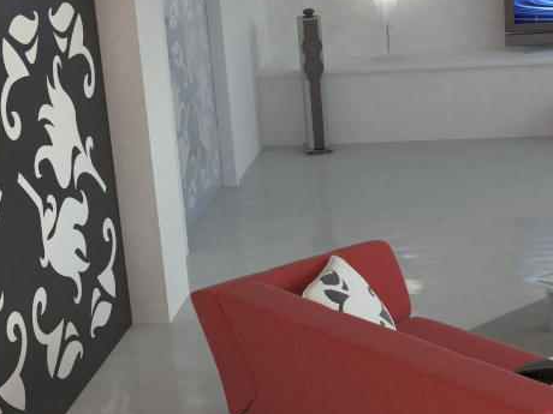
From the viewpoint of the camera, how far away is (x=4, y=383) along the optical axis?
414 centimetres

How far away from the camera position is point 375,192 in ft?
24.6

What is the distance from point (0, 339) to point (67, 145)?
1029mm

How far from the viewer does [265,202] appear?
24.6 feet

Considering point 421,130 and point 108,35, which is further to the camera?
point 421,130

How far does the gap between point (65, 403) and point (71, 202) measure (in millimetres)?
876

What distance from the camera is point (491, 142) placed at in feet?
28.2

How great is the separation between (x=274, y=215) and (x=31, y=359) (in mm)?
3024

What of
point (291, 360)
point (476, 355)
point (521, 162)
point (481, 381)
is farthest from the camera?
point (521, 162)

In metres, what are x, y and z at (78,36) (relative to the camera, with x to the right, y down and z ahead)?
(-0.92, -0.79, 4.93)

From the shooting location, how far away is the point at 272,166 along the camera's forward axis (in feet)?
27.7

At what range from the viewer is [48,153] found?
4.57 metres

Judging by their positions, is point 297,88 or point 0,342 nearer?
point 0,342

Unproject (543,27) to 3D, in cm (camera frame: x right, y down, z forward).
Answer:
(223, -150, 873)

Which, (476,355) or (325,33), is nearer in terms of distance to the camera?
(476,355)

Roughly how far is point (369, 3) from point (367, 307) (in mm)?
5547

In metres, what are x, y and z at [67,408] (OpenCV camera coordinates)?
(-0.91, 0.87, 4.76)

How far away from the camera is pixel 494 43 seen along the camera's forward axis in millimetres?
9082

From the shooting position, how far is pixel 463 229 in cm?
659

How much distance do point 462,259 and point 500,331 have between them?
104cm

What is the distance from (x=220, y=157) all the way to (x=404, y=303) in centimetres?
371

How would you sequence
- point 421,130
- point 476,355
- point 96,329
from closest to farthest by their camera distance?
point 476,355 → point 96,329 → point 421,130

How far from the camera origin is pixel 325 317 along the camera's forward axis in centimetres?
362
